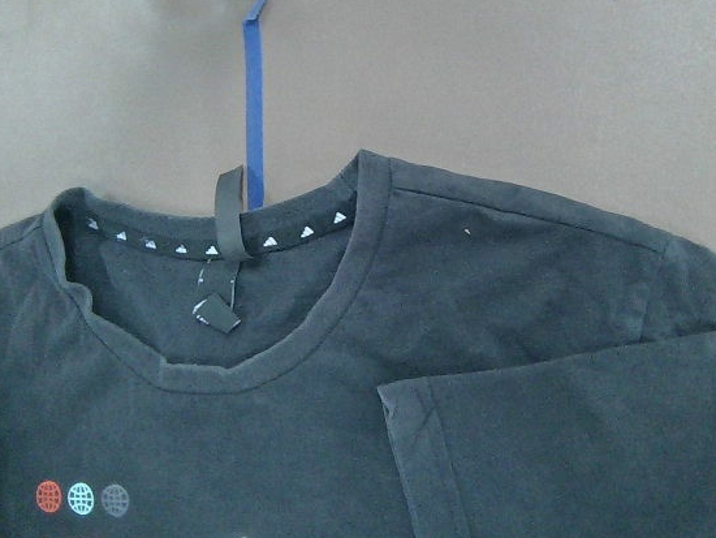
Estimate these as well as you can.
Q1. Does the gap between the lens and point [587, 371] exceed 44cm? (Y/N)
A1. N.

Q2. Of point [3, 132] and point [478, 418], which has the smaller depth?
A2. Point [478, 418].

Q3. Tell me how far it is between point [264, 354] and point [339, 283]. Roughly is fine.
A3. 5cm.

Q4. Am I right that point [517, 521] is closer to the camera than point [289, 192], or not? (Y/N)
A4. Y.

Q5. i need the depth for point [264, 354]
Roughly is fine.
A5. 31cm.

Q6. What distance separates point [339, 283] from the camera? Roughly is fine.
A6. 30cm.

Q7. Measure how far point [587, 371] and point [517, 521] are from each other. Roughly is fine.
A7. 7cm.

